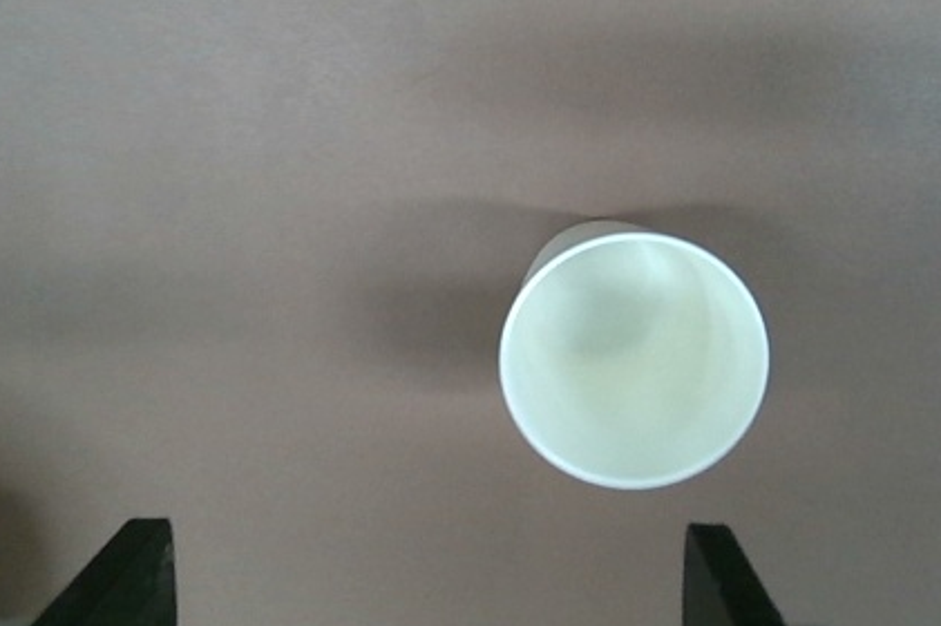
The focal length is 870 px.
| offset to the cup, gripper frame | 2.6 inches right, 0.5 inches up, 6.3 inches forward |
